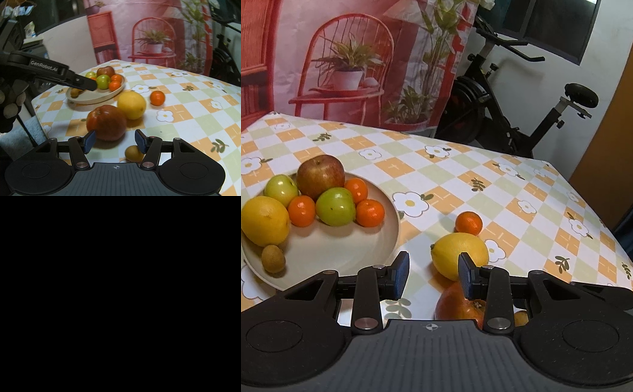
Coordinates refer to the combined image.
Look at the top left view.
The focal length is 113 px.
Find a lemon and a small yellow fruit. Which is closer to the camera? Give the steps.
Lemon: pixel (131, 105), depth ≈ 20.1 cm
Small yellow fruit: pixel (133, 154), depth ≈ 14.5 cm
Depths: 14.5 < 20.1
Closer: small yellow fruit
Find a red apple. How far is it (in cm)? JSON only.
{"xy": [107, 122], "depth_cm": 16.7}
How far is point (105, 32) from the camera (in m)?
0.778
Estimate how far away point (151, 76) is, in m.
0.398
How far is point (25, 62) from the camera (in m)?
0.089
